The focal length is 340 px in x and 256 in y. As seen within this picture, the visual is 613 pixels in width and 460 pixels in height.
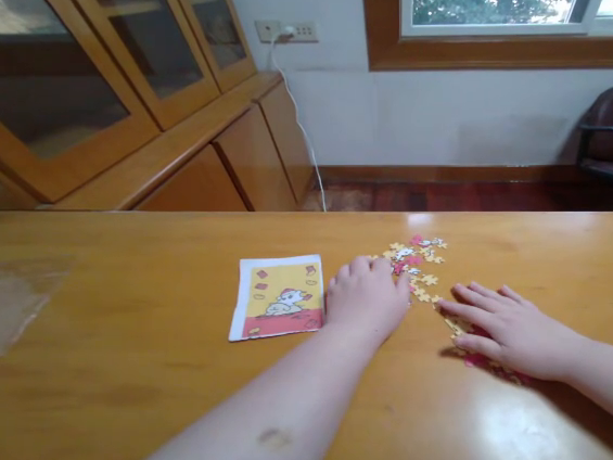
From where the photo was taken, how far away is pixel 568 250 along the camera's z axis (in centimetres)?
42.2

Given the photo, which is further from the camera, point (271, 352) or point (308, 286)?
point (308, 286)

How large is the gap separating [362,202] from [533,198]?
0.973 metres

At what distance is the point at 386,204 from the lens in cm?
184.8

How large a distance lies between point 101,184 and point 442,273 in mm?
728

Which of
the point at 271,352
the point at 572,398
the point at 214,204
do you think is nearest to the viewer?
the point at 572,398

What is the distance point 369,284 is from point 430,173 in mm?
1649

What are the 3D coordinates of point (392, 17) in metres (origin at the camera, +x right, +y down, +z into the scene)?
(0.329, -1.081, 1.279)

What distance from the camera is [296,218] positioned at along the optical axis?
1.957 ft

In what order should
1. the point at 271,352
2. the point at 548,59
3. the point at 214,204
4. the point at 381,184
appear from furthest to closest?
the point at 381,184
the point at 548,59
the point at 214,204
the point at 271,352

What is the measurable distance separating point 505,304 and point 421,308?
100mm

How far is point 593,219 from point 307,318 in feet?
1.616

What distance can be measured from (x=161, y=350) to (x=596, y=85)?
198.1 cm

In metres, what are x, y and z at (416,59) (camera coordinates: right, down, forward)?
(0.466, -0.969, 1.403)

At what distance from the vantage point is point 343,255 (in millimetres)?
496

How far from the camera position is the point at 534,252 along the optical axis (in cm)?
43.0

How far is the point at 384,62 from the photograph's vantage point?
4.748ft

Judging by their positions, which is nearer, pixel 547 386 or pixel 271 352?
pixel 547 386

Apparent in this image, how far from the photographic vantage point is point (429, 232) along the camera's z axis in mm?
505

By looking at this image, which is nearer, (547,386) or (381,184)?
(547,386)

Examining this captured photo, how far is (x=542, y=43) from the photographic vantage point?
47.46 inches

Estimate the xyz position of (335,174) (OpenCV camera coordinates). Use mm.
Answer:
(171, -409, 1928)

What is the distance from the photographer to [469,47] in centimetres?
130.6
